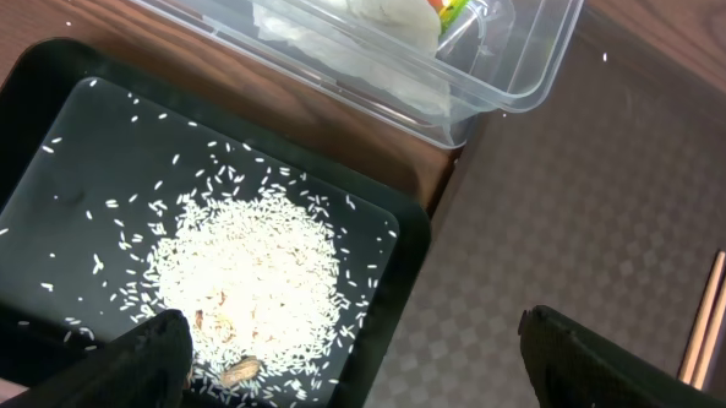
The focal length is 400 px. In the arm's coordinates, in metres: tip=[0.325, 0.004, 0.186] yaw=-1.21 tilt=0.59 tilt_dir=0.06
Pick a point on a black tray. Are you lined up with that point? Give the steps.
Black tray: at (25, 194)
Where the gripper would land: (297, 263)
Gap right in the image ≈ -0.179 m
Gap up in the image ≈ 0.044 m
Image right, in the arm's axes = (cos(yaw), sin(yaw)) = (cos(-1.21), sin(-1.21)) = (0.353, -0.936)
Image up, in the arm's axes = (-sin(yaw), cos(yaw)) = (0.936, 0.353)
Move = gap right × image right + gap up × image up = -0.179 × (0.353, -0.936) + 0.044 × (0.936, 0.353) = (-0.022, 0.183) m
Target = tip + move = (0.325, 0.004) + (-0.022, 0.183) = (0.303, 0.187) m
Distance to move = √((-0.022)² + 0.183²) = 0.184 m
Lined up (within 0.02 m)? 0.184 ≥ 0.02, so no
